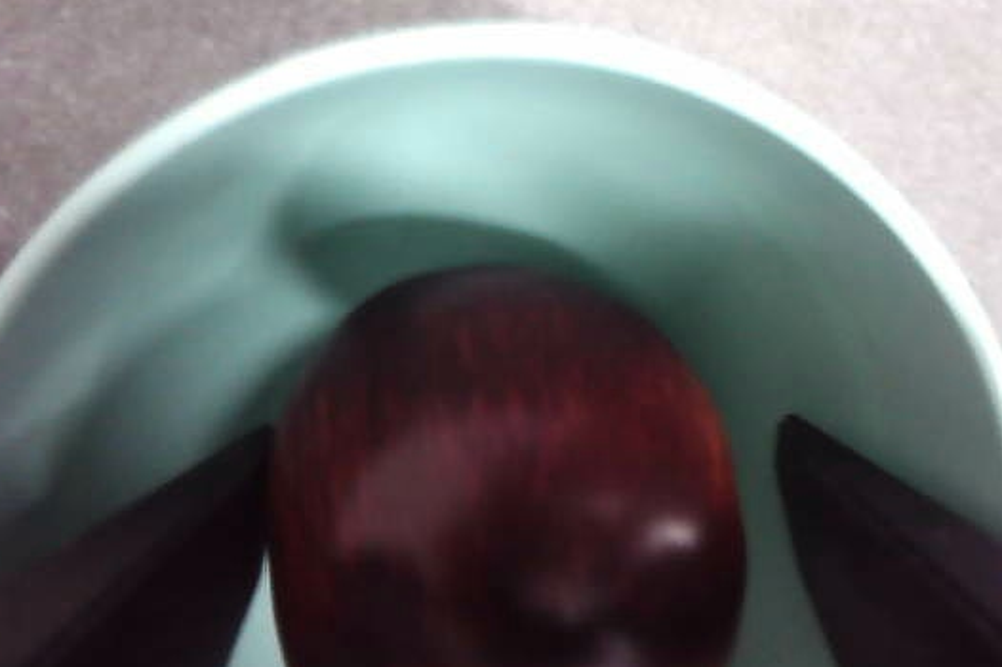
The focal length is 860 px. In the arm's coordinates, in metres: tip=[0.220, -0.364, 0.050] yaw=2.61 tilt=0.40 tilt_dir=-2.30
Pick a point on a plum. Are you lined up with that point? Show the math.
Plum: at (509, 486)
Where the gripper would land: (539, 445)
Offset right in the image ≈ -0.006 m
Offset up in the image ≈ 0.003 m
Image right, in the arm's axes = (cos(yaw), sin(yaw)) = (cos(2.61), sin(2.61)) = (-0.862, 0.507)
Image up, in the arm's axes = (-sin(yaw), cos(yaw)) = (-0.507, -0.862)
Move = offset right * image right + offset up * image up = -0.006 * (-0.862, 0.507) + 0.003 * (-0.507, -0.862) = (0.004, -0.006) m
Target = tip + move = (0.220, -0.364) + (0.004, -0.006) = (0.224, -0.370) m
Length of the move = sqrt(0.004^2 + (-0.006)^2) = 0.007 m
Lined up (within 0.02 m)? 0.007 < 0.02, so yes
